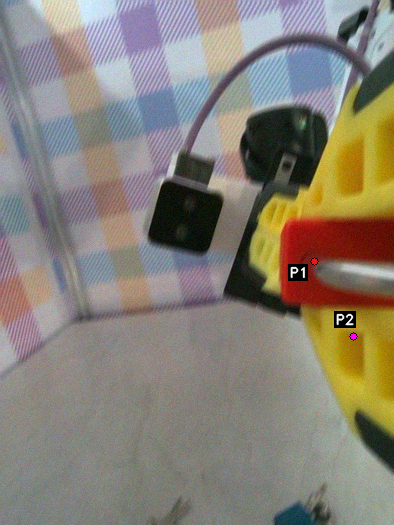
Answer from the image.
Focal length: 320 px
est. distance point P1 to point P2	1.8 cm
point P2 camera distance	6.6 cm
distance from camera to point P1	7.3 cm
